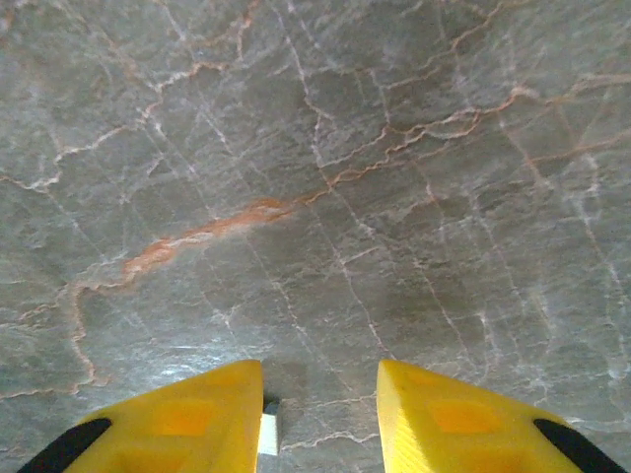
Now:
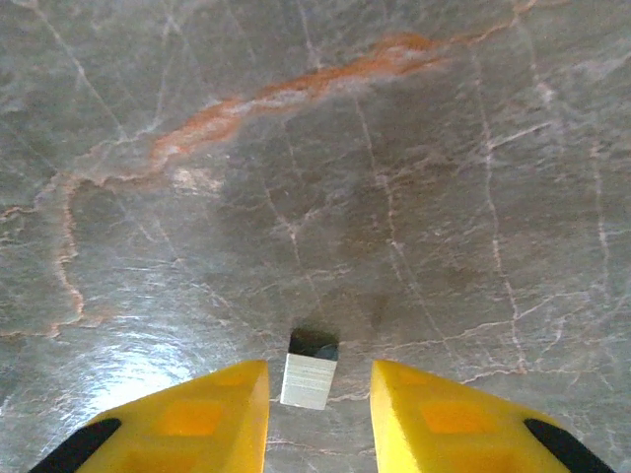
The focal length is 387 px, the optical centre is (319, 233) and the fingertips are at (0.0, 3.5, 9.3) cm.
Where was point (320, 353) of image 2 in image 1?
[267, 409]
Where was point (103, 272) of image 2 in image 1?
[103, 347]
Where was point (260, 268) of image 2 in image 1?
[210, 344]
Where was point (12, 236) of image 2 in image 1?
[42, 322]
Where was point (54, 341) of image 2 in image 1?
[76, 396]
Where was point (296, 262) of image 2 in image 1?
[233, 340]
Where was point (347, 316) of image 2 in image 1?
[281, 380]
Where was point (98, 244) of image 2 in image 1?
[98, 328]
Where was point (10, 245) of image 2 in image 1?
[41, 329]
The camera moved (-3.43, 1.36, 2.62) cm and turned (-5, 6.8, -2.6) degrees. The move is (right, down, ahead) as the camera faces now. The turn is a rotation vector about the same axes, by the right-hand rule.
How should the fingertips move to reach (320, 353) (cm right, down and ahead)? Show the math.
In image 1: (267, 409)
Lens distortion: small
With the camera's turn undone = (267, 409) rotated by (5, -6.8, 2.6) degrees = (215, 370)
Shift in x = 215 − 320 = -105 px
Pixels from centre = 215 − 319 = -104 px
Depth = (focal length × move right − pixels from centre × move ahead) ÷ shift = (387 × (-3.43) − (-104) × 2.62) ÷ (-105) = (-1327.41 − (-272.48)) ÷ (-105) = -1054.93 ÷ (-105) = 10.0 cm
Right of the camera = (x − centre x) × depth ÷ focal length = (320 − 319) × 10.0 ÷ 387 = 0.0 cm
Down from the camera = (y − centre y) × depth ÷ focal length = (353 − 233) × 10.0 ÷ 387 = 3.1 cm
Offset = (right, down, depth) − fingertips = (0.0, 3.1, 10.0) − (0.0, 3.5, 9.3) = (0.0, -0.4, 0.7) cm
Would the fingertips close on that exact spot? maybe
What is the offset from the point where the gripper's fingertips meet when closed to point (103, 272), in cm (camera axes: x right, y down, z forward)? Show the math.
In image 1: (103, 347)
Lens distortion: small
With the camera's turn undone = (103, 347) rotated by (5, -6.8, 2.6) degrees = (39, 307)
Shift in x = 39 − 103 = -64 px
Pixels from centre = 39 − 319 = -280 px
Depth = (focal length × move right − pixels from centre × move ahead) ÷ shift = (387 × (-3.43) − (-280) × 2.62) ÷ (-64) = (-1327.41 − (-733.6)) ÷ (-64) = -593.81 ÷ (-64) = 9.3 cm
Right of the camera = (x − centre x) × depth ÷ focal length = (103 − 319) × 9.3 ÷ 387 = -5.2 cm
Down from the camera = (y − centre y) × depth ÷ focal length = (272 − 233) × 9.3 ÷ 387 = 0.9 cm
Offset = (right, down, depth) − fingertips = (-5.2, 0.9, 9.3) − (0.0, 3.5, 9.3) = (-5.2, -2.6, 0.0) cm
Would the fingertips close on that exact spot? no
